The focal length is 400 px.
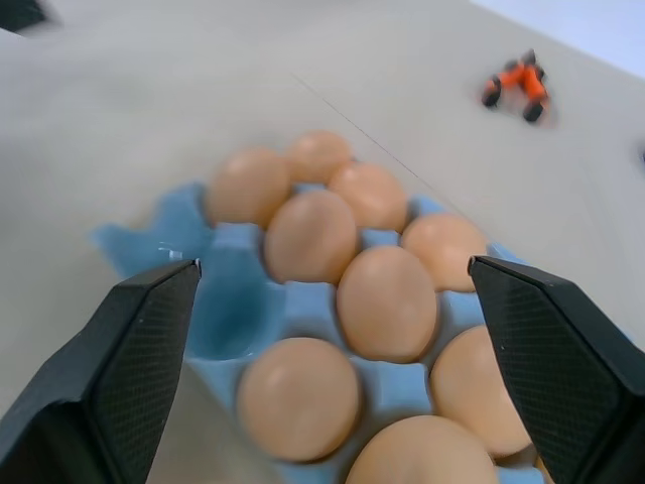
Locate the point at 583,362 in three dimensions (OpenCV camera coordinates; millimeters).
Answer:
(42, 19, 61)

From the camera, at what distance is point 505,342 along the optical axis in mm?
86

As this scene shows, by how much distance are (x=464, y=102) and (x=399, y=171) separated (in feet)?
0.450

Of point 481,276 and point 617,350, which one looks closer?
point 617,350

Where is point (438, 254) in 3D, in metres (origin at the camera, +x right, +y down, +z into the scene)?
(0.053, 0.006, 0.172)

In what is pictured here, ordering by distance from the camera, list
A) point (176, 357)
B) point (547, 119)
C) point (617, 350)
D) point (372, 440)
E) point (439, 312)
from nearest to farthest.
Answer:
point (617, 350) → point (176, 357) → point (372, 440) → point (439, 312) → point (547, 119)

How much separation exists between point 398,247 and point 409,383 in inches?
2.19

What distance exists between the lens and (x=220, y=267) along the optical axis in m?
0.178

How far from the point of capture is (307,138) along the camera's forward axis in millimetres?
224

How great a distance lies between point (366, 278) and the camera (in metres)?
0.160

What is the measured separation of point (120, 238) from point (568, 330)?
178 millimetres

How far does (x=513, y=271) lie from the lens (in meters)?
0.084

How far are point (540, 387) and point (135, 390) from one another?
0.235 ft

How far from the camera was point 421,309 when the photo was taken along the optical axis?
0.516 ft

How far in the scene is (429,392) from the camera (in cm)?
14.2

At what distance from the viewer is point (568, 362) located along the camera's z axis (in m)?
0.064

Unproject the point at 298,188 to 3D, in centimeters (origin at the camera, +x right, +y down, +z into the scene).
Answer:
(-0.9, -2.8, 20.6)

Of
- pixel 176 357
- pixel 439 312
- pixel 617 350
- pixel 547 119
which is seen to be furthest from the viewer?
pixel 547 119

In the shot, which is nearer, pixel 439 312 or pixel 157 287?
pixel 157 287

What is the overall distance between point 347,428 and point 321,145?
146 millimetres

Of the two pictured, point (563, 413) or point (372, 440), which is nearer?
point (563, 413)

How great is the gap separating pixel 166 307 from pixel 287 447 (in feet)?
0.245

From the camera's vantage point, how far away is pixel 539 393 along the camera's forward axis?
7.2cm
